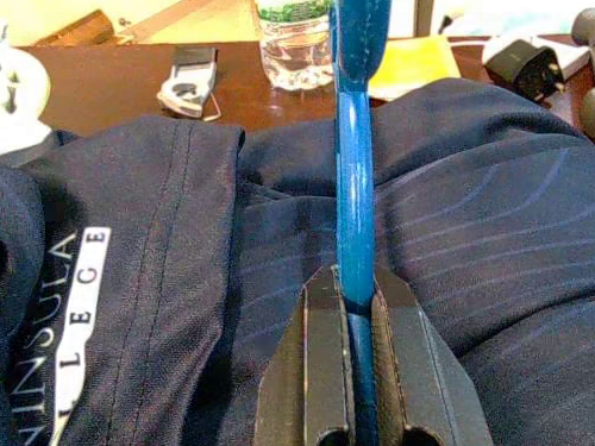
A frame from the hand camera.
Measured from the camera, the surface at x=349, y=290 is 3.6 inches away.
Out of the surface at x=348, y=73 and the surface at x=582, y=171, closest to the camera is the surface at x=348, y=73.
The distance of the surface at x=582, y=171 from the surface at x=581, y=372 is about 3.9 inches.
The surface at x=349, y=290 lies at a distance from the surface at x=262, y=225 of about 3.4 inches.
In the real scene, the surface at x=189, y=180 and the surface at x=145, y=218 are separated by 0.8 inches, point to point.
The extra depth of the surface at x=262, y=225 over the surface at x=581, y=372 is 1.5 inches.
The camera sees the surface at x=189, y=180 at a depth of 6.5 inches.
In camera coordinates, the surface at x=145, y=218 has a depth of 6.1 inches.
